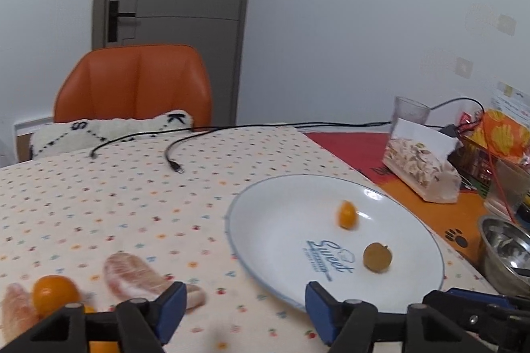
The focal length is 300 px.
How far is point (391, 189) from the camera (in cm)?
43.1
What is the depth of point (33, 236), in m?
0.257
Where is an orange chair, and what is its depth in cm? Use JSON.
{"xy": [134, 82], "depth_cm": 77.1}
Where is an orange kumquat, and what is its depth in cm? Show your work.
Position in the image: (347, 214)
Endpoints: (347, 200), (347, 230)
Size in the image = 230 - 200 = 30 px
True size ~ 3.1 cm
Depth = focal length * true size / size in the image = 300 * 3.1 / 30 = 31.0 cm
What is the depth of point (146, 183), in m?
0.366
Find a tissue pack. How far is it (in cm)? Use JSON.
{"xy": [422, 166], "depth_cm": 40.8}
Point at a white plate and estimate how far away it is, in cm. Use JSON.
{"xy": [274, 225], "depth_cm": 29.6}
